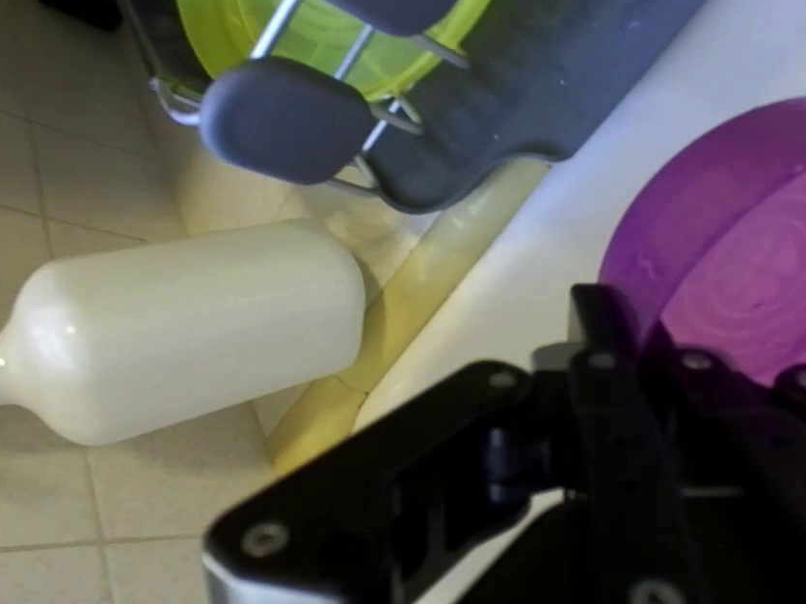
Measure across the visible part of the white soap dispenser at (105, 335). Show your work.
Physical size ≈ 7.8 cm
Endpoints: (92, 254), (124, 440)
Size in the image = sqrt((124 - 92)^2 + (440 - 254)^2) = 189 px
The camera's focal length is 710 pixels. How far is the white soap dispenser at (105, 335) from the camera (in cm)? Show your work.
Distance from the camera = focal length * physical size / size in the image = 710 * 7.8 / 189 = 29.3 cm
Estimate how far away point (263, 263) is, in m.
0.316
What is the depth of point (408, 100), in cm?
29.8
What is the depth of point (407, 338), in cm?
36.1
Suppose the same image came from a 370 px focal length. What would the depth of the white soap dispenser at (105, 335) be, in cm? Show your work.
Distance from the camera = focal length * physical size / size in the image = 370 * 7.8 / 189 = 15.3 cm
